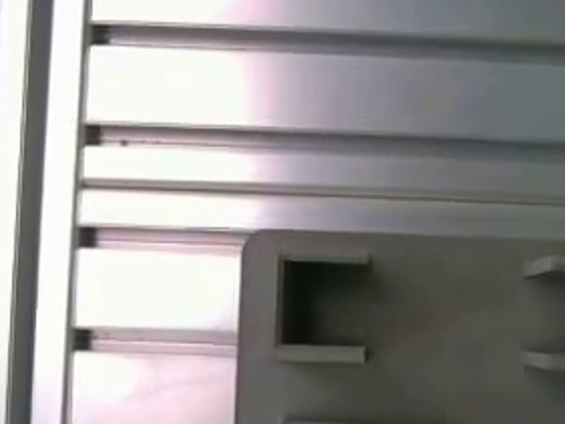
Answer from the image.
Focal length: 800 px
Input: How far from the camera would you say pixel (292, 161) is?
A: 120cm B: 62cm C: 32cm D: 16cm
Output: C
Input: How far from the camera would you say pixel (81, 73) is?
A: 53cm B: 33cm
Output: B
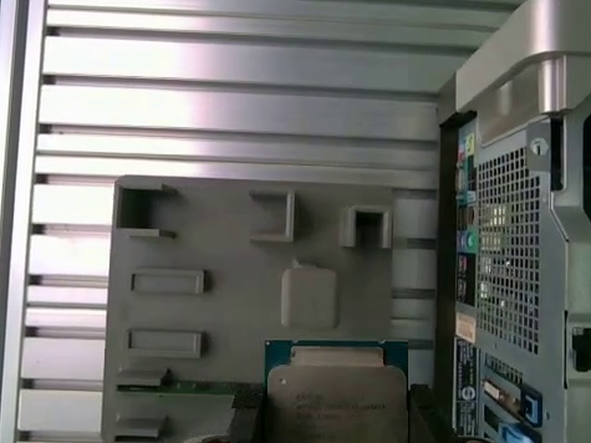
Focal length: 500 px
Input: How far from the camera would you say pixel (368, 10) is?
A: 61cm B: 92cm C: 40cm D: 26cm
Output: C
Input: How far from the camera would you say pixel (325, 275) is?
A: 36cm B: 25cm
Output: B
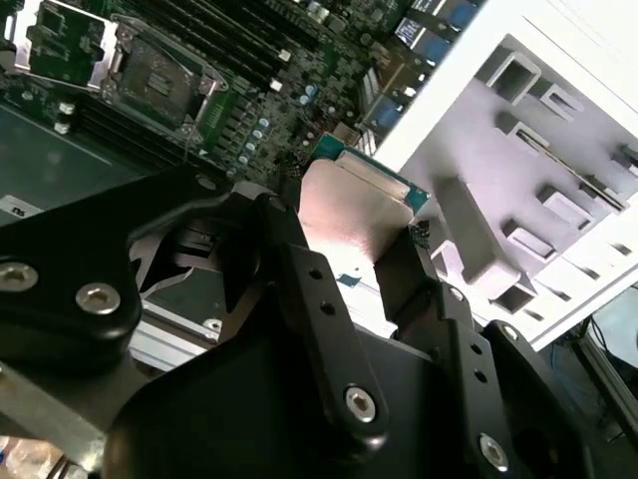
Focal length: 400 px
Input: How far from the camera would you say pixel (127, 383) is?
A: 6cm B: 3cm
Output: A
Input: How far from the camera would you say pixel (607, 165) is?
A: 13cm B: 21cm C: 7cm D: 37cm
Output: D
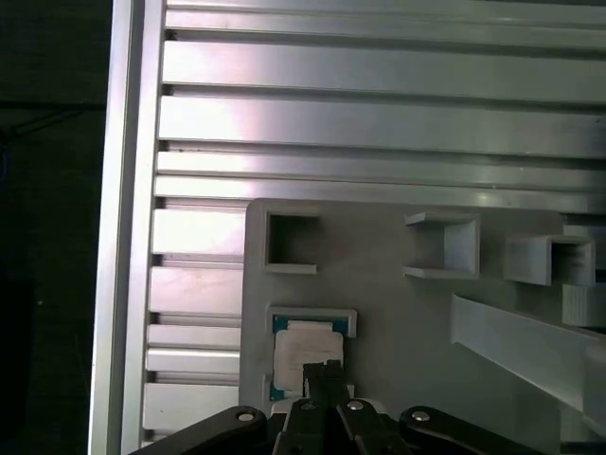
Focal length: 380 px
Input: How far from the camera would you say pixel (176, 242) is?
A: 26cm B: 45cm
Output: A
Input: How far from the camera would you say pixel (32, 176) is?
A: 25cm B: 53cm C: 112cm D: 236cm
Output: C
